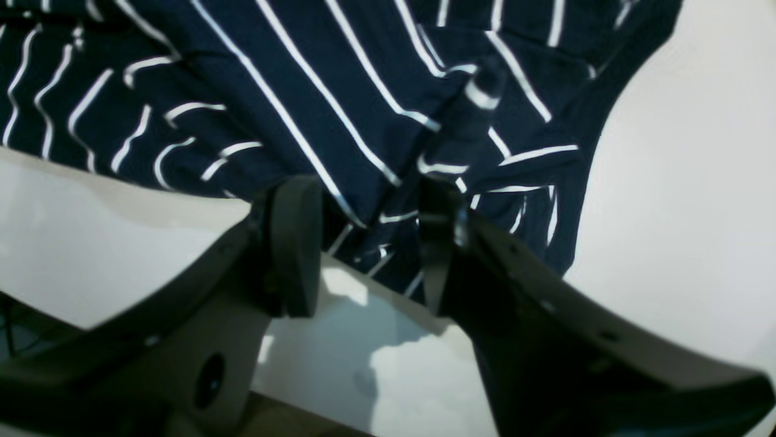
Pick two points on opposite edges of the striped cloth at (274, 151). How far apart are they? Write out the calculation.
Real size ~ 29.7 cm
Edges: (19, 151), (593, 151)
Apparent size = 593 - 19 = 574 px
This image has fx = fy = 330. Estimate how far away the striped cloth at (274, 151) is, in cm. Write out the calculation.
Depth = focal length * real size / apparent size = 330 * 29.7 / 574 = 17.1 cm
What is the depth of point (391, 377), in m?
0.231
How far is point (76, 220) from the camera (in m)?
0.197
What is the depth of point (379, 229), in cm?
18.2
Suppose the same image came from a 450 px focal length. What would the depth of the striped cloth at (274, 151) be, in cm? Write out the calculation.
Depth = focal length * real size / apparent size = 450 * 29.7 / 574 = 23.3 cm
